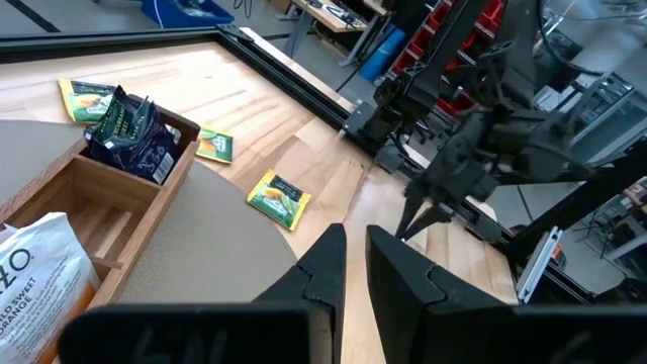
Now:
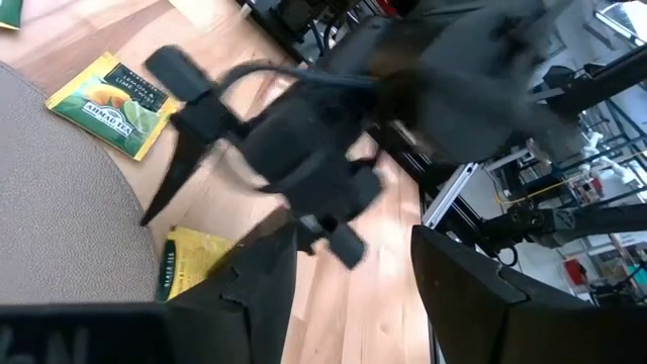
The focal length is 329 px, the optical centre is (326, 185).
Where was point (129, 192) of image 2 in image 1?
[290, 250]
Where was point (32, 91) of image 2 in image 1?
[240, 193]
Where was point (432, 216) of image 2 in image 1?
[525, 284]
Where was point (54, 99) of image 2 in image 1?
[249, 196]
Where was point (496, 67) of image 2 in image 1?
moved
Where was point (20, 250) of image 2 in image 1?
[243, 277]
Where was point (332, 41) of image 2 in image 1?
[405, 145]
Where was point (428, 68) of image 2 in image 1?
moved
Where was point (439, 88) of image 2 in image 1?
moved
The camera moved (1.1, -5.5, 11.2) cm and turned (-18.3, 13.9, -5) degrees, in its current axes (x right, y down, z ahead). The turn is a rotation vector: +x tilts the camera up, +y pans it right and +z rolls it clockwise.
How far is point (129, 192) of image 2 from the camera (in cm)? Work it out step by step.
Same point in image 1: (290, 250)
Lens distortion: small
Corrected for the turn = (290, 250) rotated by (18.3, -13.9, 5) degrees = (204, 137)
Shift in x = 204 - 129 = 75 px
Pixels from centre = 204 - 326 = -122 px
Depth = (focal length × move right - pixels from centre × move ahead) / shift = (329 × 1.1 - (-122) × 11.2) / 75 = (361.9 - (-1366.4)) / 75 = 1728.3 / 75 = 23.0 cm
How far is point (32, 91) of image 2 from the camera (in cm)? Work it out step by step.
Same point in image 1: (240, 193)
Lens distortion: small
Corrected for the turn = (240, 193) rotated by (18.3, -13.9, 5) degrees = (144, 67)
Shift in x = 144 - 32 = 112 px
Pixels from centre = 144 - 326 = -182 px
Depth = (focal length × move right - pixels from centre × move ahead) / shift = (329 × 1.1 - (-182) × 11.2) / 112 = (361.9 - (-2038.4)) / 112 = 2400.3 / 112 = 21.4 cm
